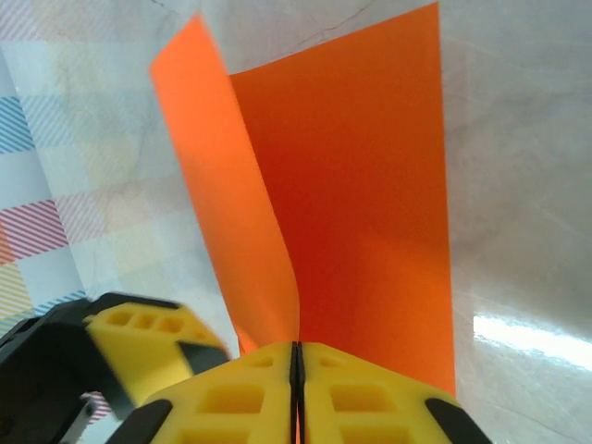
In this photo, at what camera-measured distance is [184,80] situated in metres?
0.174

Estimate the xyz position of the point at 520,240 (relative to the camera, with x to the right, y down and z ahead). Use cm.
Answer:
(5.5, 0.4, 8.6)

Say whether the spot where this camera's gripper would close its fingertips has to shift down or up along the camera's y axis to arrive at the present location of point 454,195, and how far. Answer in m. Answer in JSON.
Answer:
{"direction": "up", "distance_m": 0.042}

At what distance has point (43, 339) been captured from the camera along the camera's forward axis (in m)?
0.155

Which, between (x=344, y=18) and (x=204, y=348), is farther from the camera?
(x=204, y=348)

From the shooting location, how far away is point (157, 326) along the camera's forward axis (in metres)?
0.159

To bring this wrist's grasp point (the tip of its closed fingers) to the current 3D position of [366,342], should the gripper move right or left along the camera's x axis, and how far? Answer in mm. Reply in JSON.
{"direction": "right", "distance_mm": 26}

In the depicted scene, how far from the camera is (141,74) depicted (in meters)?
0.212

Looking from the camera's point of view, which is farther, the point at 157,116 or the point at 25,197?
the point at 25,197

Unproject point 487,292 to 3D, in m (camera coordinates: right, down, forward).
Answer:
(0.052, 0.019, 0.096)

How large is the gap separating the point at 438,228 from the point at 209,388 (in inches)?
2.83

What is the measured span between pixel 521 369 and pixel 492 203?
4.6 cm

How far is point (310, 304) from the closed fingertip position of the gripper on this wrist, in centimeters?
5.8

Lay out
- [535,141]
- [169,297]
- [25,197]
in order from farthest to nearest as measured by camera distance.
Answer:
1. [25,197]
2. [169,297]
3. [535,141]

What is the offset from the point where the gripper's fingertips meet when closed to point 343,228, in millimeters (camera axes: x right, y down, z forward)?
(16, -33, 33)

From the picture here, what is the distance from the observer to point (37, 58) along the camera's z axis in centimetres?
39.3

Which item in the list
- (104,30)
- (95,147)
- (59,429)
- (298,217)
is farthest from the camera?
(95,147)

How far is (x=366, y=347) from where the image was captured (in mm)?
134

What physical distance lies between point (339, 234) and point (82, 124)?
0.310m

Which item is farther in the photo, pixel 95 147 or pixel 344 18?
pixel 95 147

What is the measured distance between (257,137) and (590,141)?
10.5 centimetres

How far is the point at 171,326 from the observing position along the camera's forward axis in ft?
0.540

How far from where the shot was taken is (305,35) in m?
0.115

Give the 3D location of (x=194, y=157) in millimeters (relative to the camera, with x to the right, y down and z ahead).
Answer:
(-50, -34, 186)

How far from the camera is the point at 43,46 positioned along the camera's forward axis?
358mm

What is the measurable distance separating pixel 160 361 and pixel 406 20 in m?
0.154

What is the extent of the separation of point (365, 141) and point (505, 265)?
0.051m
